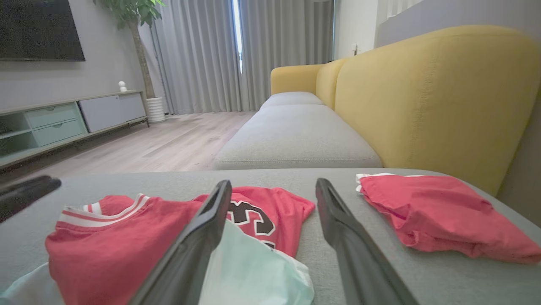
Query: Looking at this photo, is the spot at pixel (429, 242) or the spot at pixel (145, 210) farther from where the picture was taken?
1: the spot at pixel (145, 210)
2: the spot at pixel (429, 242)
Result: 2
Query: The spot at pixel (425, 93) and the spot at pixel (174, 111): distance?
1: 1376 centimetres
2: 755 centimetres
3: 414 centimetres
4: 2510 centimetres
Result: 3
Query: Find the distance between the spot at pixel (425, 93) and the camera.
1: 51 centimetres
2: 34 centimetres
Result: 1
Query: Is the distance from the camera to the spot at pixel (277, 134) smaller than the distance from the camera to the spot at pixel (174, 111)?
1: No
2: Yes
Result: 2
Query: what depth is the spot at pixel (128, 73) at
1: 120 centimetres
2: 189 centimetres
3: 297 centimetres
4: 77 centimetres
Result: 3
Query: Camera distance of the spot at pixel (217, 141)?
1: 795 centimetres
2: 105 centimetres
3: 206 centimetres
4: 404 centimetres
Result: 3
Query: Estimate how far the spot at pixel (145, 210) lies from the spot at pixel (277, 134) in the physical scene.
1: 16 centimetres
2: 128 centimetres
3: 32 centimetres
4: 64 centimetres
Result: 4
